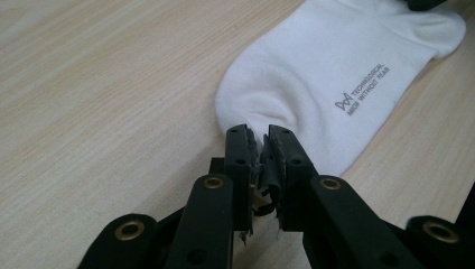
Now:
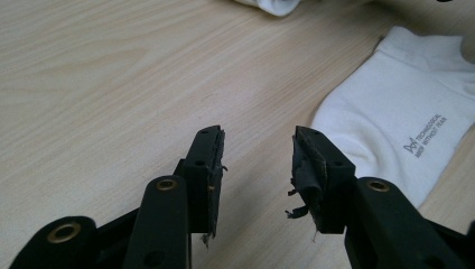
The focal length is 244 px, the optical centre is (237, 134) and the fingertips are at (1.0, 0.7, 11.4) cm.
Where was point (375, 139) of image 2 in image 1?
[298, 96]
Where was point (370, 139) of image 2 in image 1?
[291, 96]
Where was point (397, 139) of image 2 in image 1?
[328, 95]
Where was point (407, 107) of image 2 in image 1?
[344, 57]
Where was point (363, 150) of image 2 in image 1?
[282, 110]
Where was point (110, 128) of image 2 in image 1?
out of view
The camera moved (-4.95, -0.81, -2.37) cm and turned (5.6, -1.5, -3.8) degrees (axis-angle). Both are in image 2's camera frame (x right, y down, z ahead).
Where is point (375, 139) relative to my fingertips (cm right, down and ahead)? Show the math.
Same point in image 1: (298, 96)
Lens distortion: small
With the camera's turn undone = (298, 96) rotated by (-5.6, 1.5, 3.8) degrees = (306, 124)
Shift in x = 306 - 375 = -69 px
Pixels from centre = 306 - 237 = 69 px
Depth = (focal length · move right - pixels from centre · move ahead) / shift = (244 · (-4.95) - 69 · (-2.37)) / (-69) = (-1207.8 - (-163.53)) / (-69) = -1044.27 / (-69) = 15.1 cm
Right of the camera = (x - centre x) · depth / focal length = (375 - 237) · 15.1 / 244 = 8.5 cm
Down from the camera = (y - centre y) · depth / focal length = (139 - 134) · 15.1 / 244 = 0.3 cm
From the fingertips = (right, down, depth) - fingertips = (8.5, 0.3, 15.1) - (1.0, 0.7, 11.4) = (7.5, -0.4, 3.7) cm
Would closing now pinch that exact spot? no
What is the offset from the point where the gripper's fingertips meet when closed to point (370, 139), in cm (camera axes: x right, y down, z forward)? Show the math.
Same point in image 1: (291, 96)
Lens distortion: small
With the camera's turn undone = (291, 96) rotated by (-5.6, 1.5, 3.8) degrees = (299, 124)
Shift in x = 299 - 370 = -71 px
Pixels from centre = 299 - 237 = 62 px
Depth = (focal length · move right - pixels from centre · move ahead) / shift = (244 · (-4.95) - 62 · (-2.37)) / (-71) = (-1207.8 - (-146.94)) / (-71) = -1060.86 / (-71) = 14.9 cm
Right of the camera = (x - centre x) · depth / focal length = (370 - 237) · 14.9 / 244 = 8.1 cm
Down from the camera = (y - centre y) · depth / focal length = (139 - 134) · 14.9 / 244 = 0.3 cm
From the fingertips = (right, down, depth) - fingertips = (8.1, 0.3, 14.9) - (1.0, 0.7, 11.4) = (7.1, -0.4, 3.5) cm
Would closing now pinch that exact spot? no
